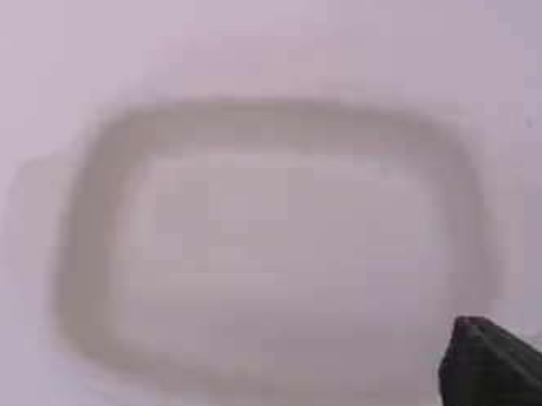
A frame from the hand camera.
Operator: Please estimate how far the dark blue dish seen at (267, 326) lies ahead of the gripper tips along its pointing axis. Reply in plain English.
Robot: The camera can't see the dark blue dish from here.
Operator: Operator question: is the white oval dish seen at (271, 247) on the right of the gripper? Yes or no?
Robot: Yes.
